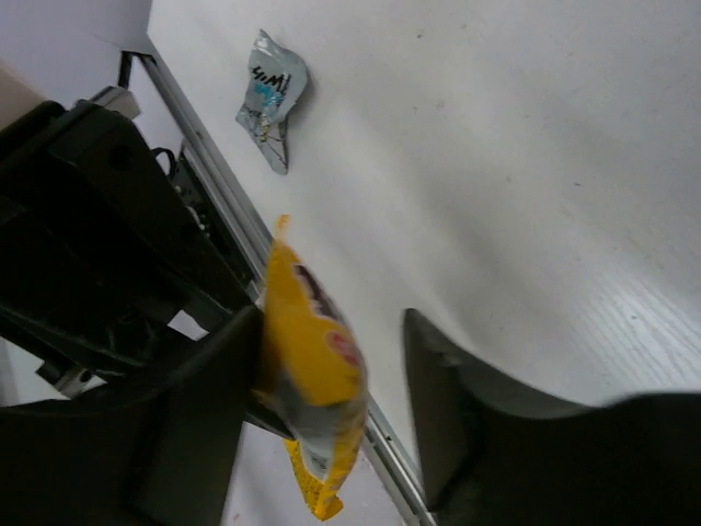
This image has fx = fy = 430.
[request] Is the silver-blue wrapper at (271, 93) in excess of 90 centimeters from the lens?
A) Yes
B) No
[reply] B) No
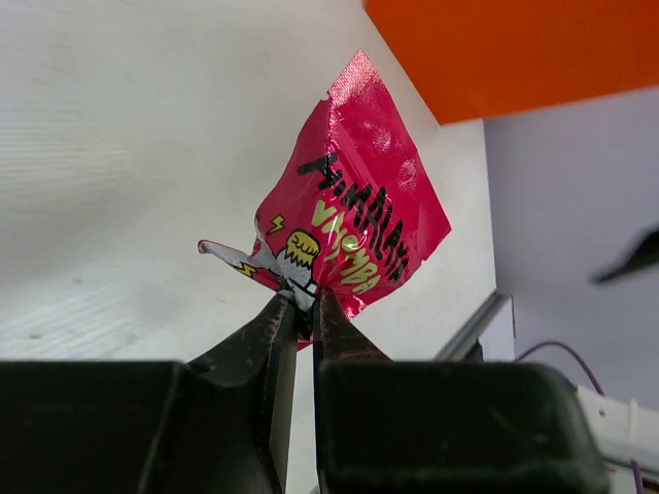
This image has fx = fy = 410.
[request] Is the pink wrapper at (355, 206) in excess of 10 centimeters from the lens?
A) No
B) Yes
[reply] B) Yes
